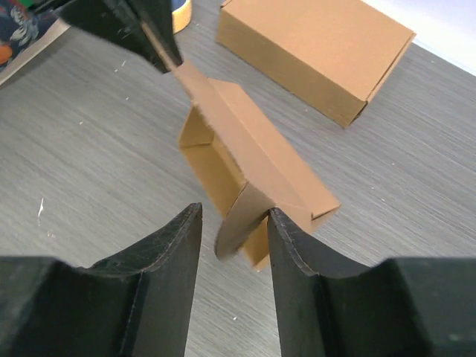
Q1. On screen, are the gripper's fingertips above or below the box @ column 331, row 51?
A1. below

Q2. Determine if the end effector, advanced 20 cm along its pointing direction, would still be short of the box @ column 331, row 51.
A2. yep

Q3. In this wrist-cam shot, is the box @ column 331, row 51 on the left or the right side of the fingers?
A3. right

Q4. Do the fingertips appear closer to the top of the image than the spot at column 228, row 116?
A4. nope

